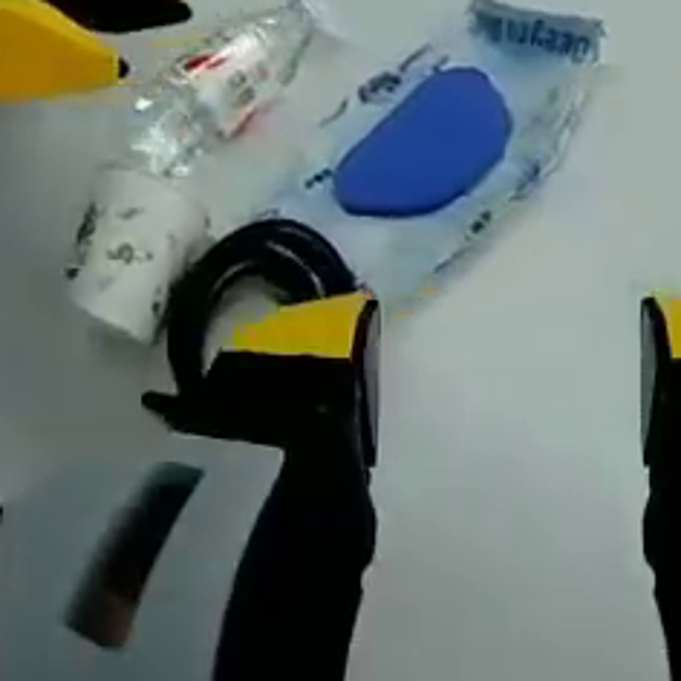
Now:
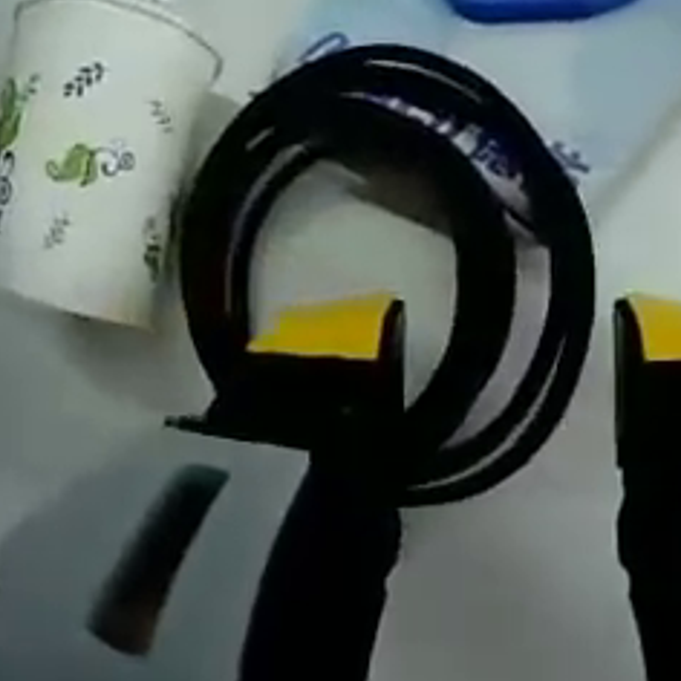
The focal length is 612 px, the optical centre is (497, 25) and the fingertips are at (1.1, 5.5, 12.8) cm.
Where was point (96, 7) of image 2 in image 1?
[141, 177]
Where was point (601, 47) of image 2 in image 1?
[406, 236]
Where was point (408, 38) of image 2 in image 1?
[309, 217]
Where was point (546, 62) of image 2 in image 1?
[374, 241]
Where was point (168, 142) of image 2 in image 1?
[172, 252]
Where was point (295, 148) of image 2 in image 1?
[238, 266]
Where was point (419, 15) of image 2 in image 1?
[319, 204]
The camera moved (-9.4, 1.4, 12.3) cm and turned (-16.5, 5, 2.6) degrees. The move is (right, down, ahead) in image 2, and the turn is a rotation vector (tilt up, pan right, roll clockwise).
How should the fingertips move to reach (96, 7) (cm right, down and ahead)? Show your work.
Same point in image 1: (141, 177)
Lens distortion: too large to triangulate
Estimated depth ≈ 13.5 cm
Right of the camera ≈ -10.5 cm
Down from the camera ≈ -0.5 cm
Offset = (right, down, depth) − fingertips = (-10.5, -0.5, 13.5) − (1.1, 5.5, 12.8) = (-11.6, -6.0, 0.7) cm
Between the fingers? no
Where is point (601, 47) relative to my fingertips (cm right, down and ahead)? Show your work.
Same point in image 1: (406, 236)
Lens distortion: small
Corrected for the turn = (406, 236) rotated by (16.5, -5, -2.6) degrees = (362, 59)
Shift in x = 362 − 601 = -239 px
Pixels from centre = 362 − 497 = -135 px
Depth = (focal length × move right − pixels from centre × move ahead) ÷ shift = (612 × (-9.4) − (-135) × 12.3) ÷ (-239) = (-5752.8 − (-1660.5)) ÷ (-239) = -4092.3 ÷ (-239) = 17.1 cm
Right of the camera = (x − centre x) × depth ÷ focal length = (601 − 497) × 17.1 ÷ 612 = 2.9 cm
Down from the camera = (y − centre y) × depth ÷ focal length = (47 − 25) × 17.1 ÷ 612 = 0.6 cm
Offset = (right, down, depth) − fingertips = (2.9, 0.6, 17.1) − (1.1, 5.5, 12.8) = (1.8, -4.9, 4.3) cm
Between the fingers? no
